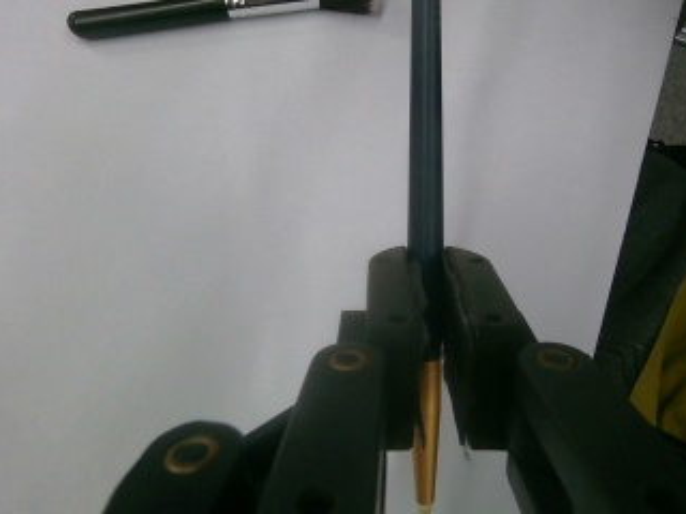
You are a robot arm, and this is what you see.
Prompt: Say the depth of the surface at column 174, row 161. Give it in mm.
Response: 219

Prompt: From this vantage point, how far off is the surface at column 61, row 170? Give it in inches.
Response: 8.6

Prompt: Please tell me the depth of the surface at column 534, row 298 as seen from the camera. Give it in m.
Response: 0.204

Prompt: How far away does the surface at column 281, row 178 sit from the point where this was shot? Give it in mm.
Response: 218

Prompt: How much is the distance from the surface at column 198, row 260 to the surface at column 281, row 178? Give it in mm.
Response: 52

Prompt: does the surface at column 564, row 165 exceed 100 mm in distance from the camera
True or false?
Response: true

